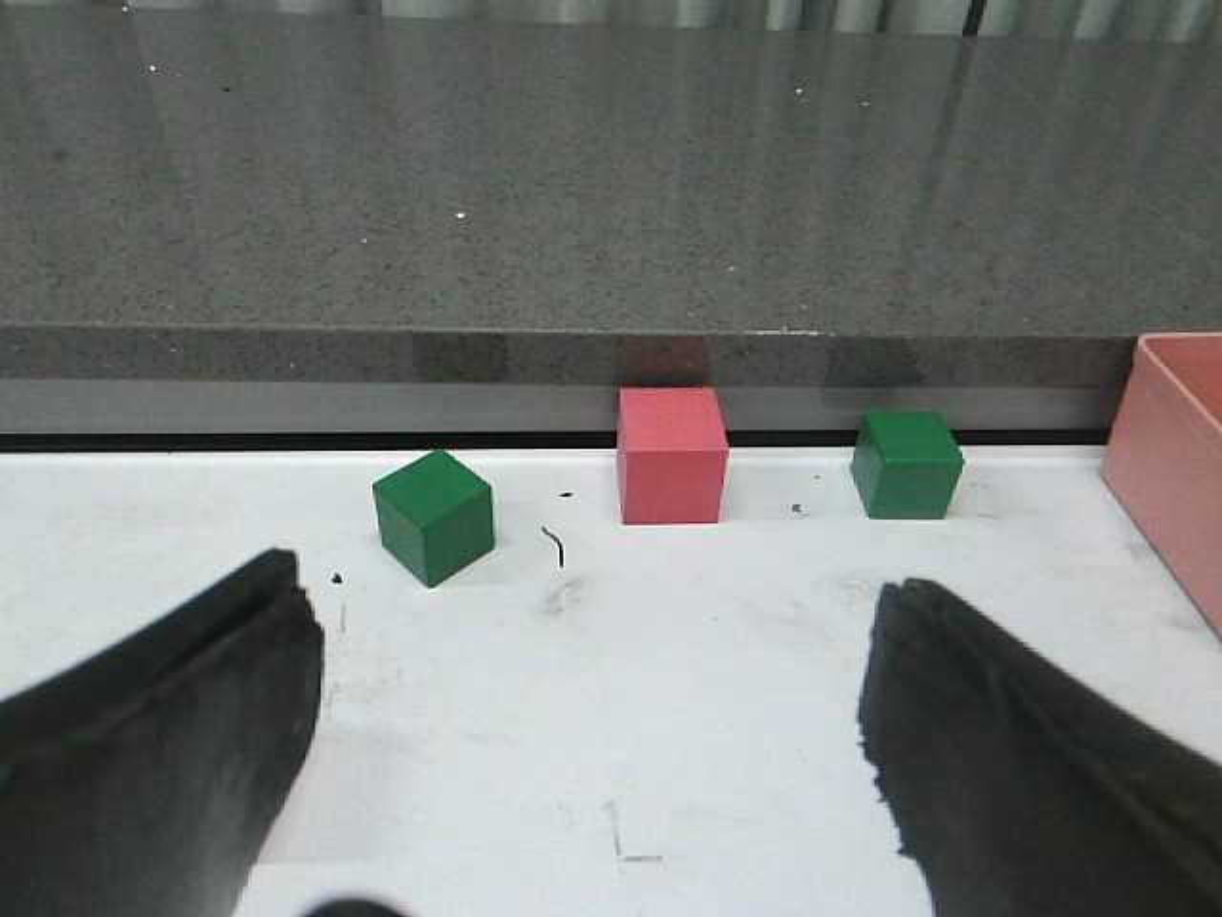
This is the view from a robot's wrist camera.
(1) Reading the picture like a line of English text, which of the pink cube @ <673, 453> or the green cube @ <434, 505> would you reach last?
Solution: the pink cube
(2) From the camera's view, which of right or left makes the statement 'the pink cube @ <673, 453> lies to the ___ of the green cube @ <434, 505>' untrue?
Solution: left
